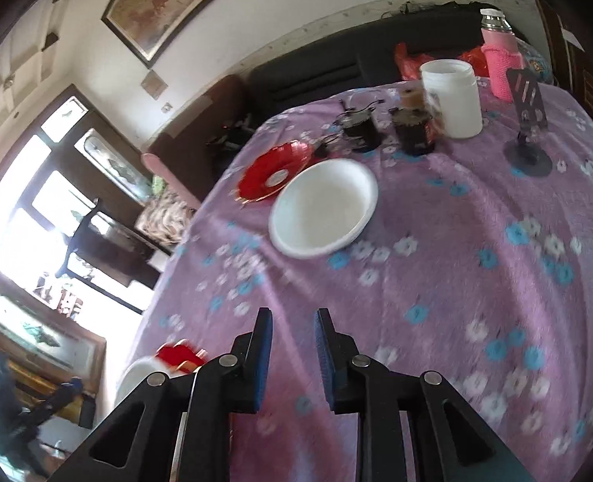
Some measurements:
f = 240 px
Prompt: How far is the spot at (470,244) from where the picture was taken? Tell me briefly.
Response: Somewhere near 19 centimetres.

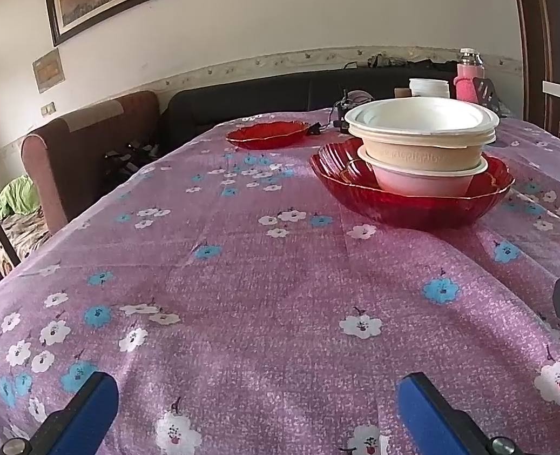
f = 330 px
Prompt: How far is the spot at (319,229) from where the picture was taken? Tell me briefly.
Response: Somewhere near 29 centimetres.

